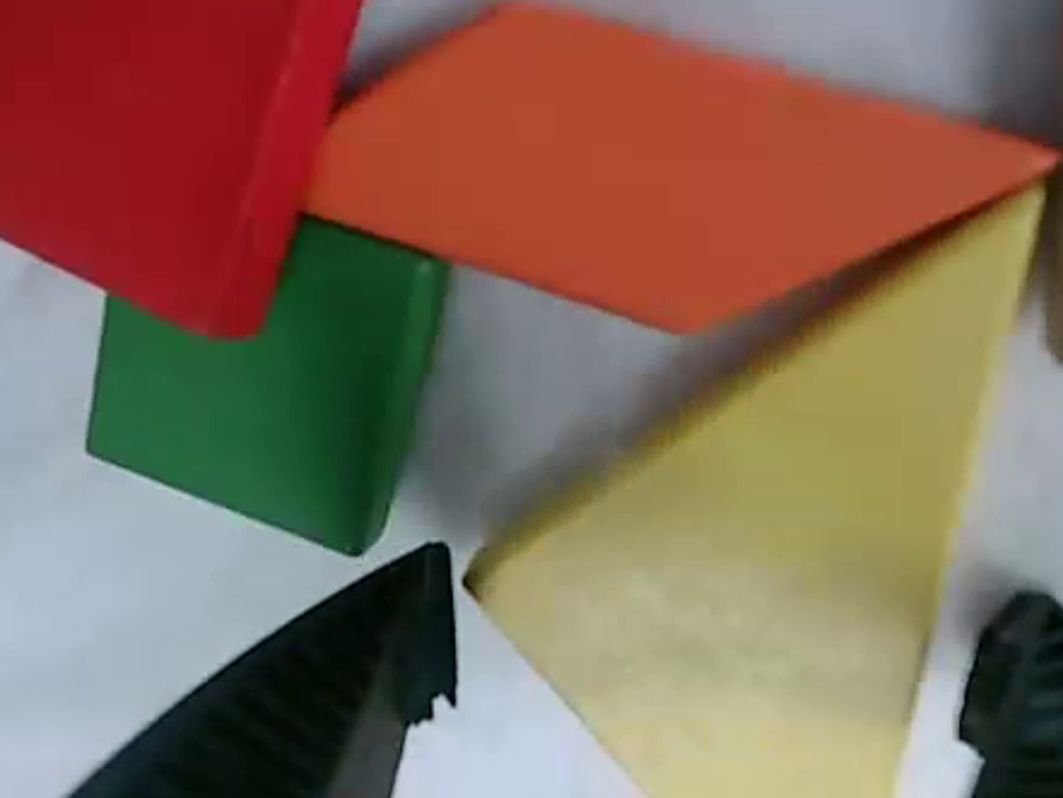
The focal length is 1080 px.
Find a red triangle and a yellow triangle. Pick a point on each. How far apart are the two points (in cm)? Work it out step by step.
Red triangle: pixel (104, 80), depth ≈ 10.1 cm
Yellow triangle: pixel (726, 603), depth ≈ 11.2 cm
Difference in the image plane ≈ 7.8 cm
Depth difference = 11.2 - 10.1 = 1.1 cm
Total distance = sqrt(difference in the image plane^2 + depth difference^2) = sqrt(7.8^2 + 1.1^2) = 7.9 cm
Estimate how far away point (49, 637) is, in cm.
14.4
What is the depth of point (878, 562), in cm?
10.7
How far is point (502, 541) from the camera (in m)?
0.122
